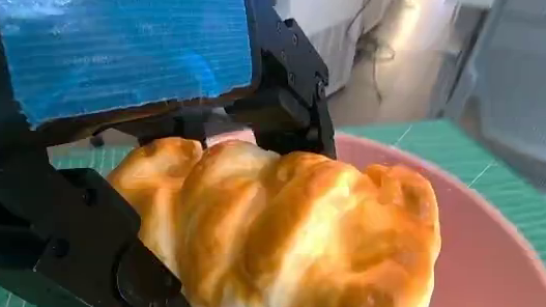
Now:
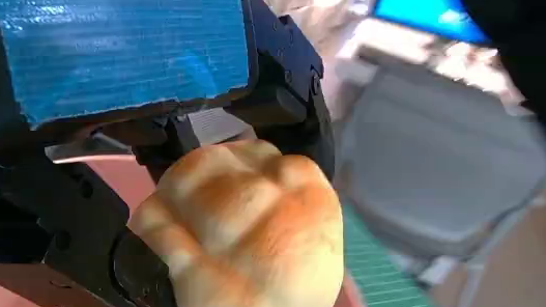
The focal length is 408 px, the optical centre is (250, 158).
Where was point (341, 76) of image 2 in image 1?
[457, 1]
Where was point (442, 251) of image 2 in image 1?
out of view
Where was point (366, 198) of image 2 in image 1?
[500, 135]
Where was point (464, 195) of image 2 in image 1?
out of view
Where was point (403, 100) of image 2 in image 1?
[539, 15]
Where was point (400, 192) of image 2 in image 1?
[543, 123]
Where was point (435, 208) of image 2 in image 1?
out of view
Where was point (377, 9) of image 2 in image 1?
out of view
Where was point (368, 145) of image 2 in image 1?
[497, 76]
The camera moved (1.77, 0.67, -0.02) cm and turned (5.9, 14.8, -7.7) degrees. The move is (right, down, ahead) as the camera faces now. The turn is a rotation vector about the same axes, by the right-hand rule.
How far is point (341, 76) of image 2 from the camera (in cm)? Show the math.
Match in image 1: (457, 1)
Lens distortion: small
Without the rotation = (457, 1) rotated by (-5.9, -14.8, 7.7) degrees = (348, 78)
Parallax in x = 348 - 341 = 7 px, too small to triangulate
Depth ~ 103.2 cm
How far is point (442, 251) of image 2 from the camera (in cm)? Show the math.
Match in image 1: out of view, so can't triangulate
Depth ~ 104.9 cm
